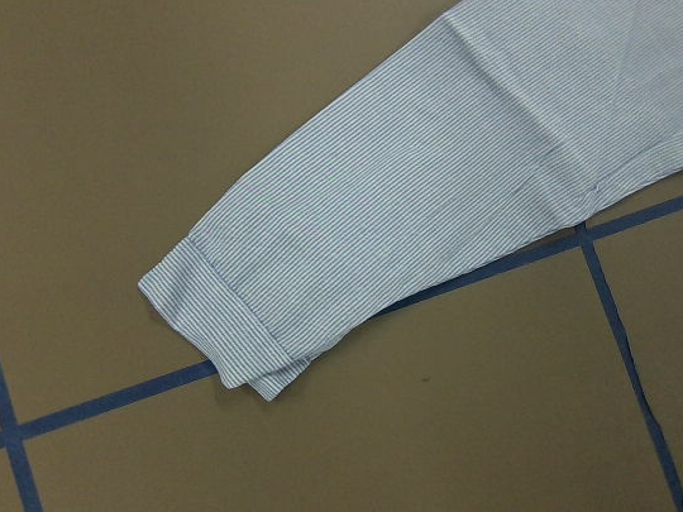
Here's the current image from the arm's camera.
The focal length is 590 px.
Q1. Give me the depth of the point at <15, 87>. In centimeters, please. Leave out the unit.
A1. 38.6

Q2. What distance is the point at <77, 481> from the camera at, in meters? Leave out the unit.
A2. 0.366

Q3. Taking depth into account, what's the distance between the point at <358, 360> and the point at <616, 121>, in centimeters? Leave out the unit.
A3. 26.3

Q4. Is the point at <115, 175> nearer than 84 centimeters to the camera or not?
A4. yes

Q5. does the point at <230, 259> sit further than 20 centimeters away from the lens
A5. yes

